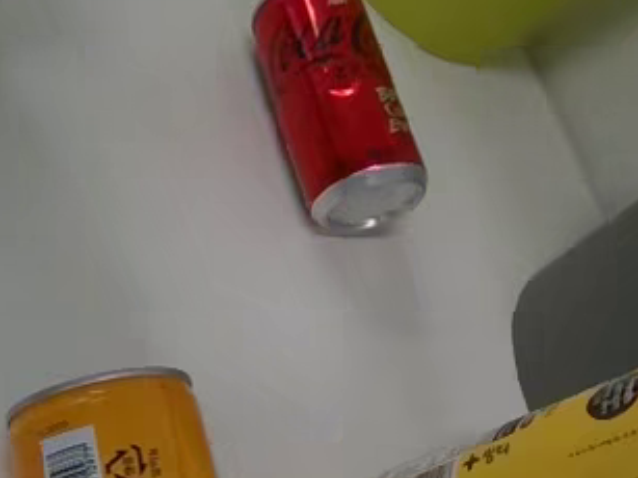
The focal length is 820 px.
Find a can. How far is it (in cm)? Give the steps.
Pixel: (350, 142)
Edge pixels: (278, 125), (392, 84)
Apparent size = sqrt((392 - 278)^2 + (125 - 84)^2) = 121 px
Physical size ≈ 5.2 cm
Depth = focal length * physical size / apparent size = 820 * 5.2 / 121 = 35.2 cm
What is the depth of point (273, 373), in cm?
31.0
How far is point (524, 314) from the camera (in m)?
0.420
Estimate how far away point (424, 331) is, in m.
0.376
